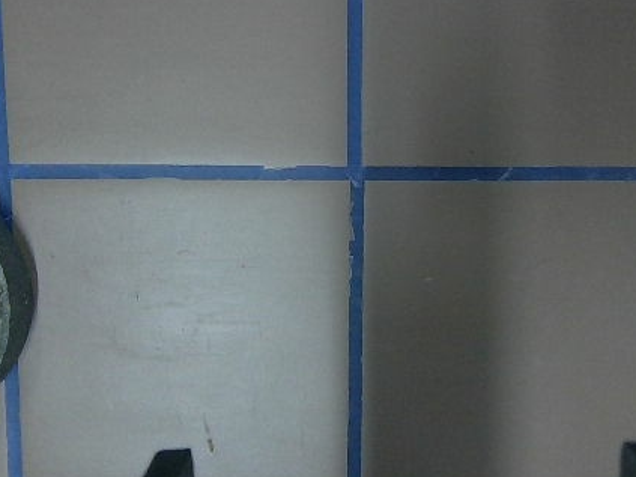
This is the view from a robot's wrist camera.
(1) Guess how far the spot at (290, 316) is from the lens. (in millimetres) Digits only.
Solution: 492
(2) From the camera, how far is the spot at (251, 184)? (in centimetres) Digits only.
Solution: 48
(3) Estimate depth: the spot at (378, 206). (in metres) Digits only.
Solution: 0.48
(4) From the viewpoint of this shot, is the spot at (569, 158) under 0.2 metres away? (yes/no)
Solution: No.
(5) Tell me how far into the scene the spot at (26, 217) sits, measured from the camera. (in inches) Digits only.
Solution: 19
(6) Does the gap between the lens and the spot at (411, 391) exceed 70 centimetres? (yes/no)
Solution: No.
